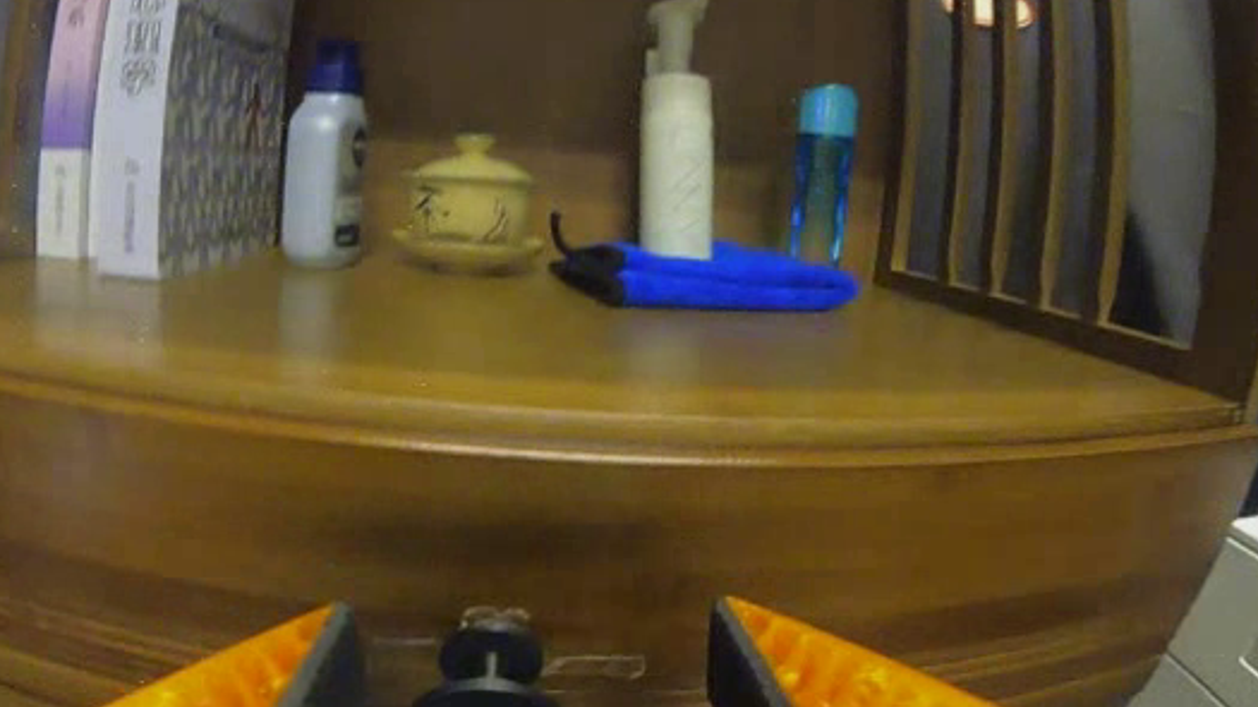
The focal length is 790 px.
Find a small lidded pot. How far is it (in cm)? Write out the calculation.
Location: (470, 204)
Edges: (406, 203), (533, 203)
Apparent span = 533 - 406 = 127 px
Physical span ~ 6.8 cm
Distance = focal length * physical span / apparent span = 790 * 6.8 / 127 = 42.3 cm
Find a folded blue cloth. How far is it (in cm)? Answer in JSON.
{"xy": [712, 279], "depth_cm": 36.6}
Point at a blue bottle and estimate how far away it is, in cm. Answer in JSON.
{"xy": [820, 171], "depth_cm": 43.7}
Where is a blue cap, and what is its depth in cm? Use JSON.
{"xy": [341, 70], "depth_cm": 39.1}
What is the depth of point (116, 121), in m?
0.308
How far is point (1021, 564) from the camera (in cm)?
19.0
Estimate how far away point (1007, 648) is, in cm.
19.4
